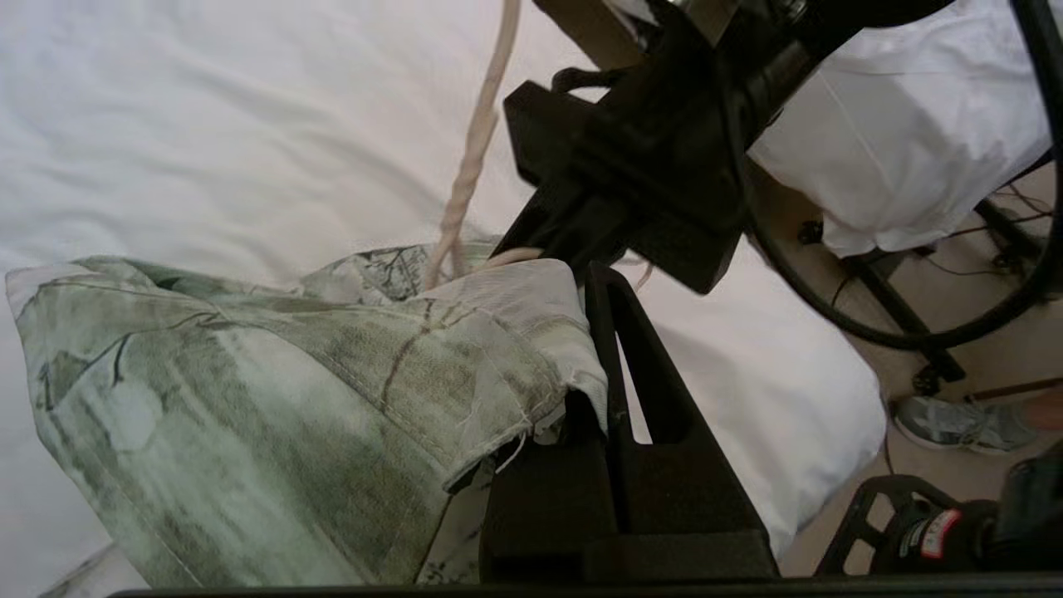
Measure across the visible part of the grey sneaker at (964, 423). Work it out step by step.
Real size ~ 10.0 cm
Opposite edges: (963, 447), (966, 402)
Size in the image = sqrt((966 - 963)**2 + (447 - 402)**2) = 45 px
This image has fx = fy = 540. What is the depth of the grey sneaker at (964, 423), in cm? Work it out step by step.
Depth = focal length * real size / size in the image = 540 * 10.0 / 45 = 120.0 cm
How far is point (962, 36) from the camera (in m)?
0.796
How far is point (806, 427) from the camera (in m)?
0.459
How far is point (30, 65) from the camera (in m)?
0.399
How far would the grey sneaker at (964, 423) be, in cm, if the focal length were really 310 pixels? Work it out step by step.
Depth = focal length * real size / size in the image = 310 * 10.0 / 45 = 68.9 cm
